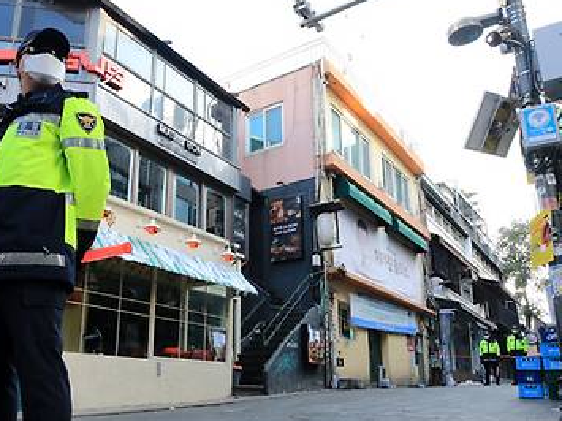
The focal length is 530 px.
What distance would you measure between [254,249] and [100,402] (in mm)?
9854

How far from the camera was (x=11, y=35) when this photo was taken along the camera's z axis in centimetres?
1177

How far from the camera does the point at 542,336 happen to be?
13.5 metres

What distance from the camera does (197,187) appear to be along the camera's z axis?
14.9m

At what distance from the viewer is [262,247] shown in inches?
745

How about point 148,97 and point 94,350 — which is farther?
point 148,97

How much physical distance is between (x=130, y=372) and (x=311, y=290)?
8148mm

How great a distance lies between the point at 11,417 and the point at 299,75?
19.3 metres

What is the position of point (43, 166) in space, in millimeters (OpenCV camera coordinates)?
(-1083, -202, 2319)

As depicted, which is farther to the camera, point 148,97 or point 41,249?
point 148,97

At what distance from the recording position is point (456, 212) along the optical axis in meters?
38.6

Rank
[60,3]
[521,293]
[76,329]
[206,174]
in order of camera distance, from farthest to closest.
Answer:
[521,293] > [206,174] > [60,3] > [76,329]

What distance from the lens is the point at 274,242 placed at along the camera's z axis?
18519 millimetres

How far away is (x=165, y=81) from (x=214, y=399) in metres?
8.34

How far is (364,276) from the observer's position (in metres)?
21.2

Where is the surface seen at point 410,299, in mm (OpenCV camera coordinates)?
(5843, 4175, 25773)

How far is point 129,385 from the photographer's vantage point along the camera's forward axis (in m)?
10.4

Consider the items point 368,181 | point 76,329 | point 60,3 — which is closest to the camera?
point 76,329

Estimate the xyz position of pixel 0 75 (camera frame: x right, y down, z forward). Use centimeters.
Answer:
(-607, -295, 1098)

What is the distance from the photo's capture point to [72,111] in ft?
8.08

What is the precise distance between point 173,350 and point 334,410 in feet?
15.2

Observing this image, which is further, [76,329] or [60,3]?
[60,3]

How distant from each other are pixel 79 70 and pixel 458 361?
2920 centimetres
